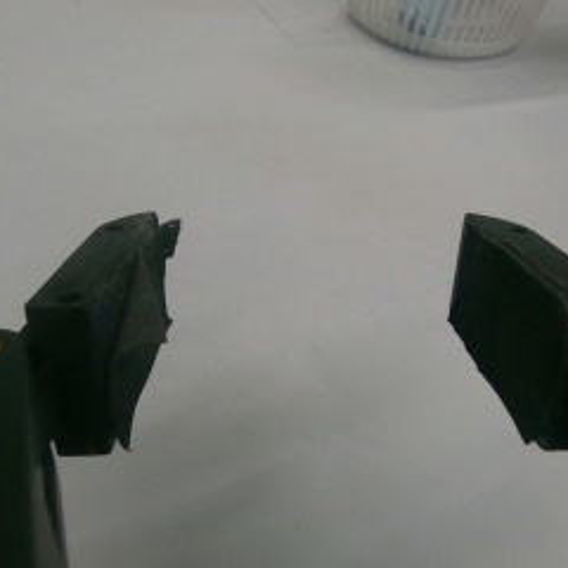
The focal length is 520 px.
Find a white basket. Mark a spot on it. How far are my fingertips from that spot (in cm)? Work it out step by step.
Where the fingertips would meet: pixel (307, 262), depth ≈ 10.8 cm
White basket: pixel (448, 29), depth ≈ 29.9 cm
Forward = object depth - fingertip depth = 29.9 - 10.8 = 19.1 cm
Right of the fingertips ≈ 9.1 cm
Down from the fingertips ≈ -14.5 cm
Straight-line distance = sqrt(forward^2 + right^2 + down^2) = sqrt(19.1^2 + 9.1^2 + (-14.5)^2) = 25.6 cm
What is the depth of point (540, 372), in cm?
8.4
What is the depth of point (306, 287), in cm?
18.1
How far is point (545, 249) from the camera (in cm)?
9.2
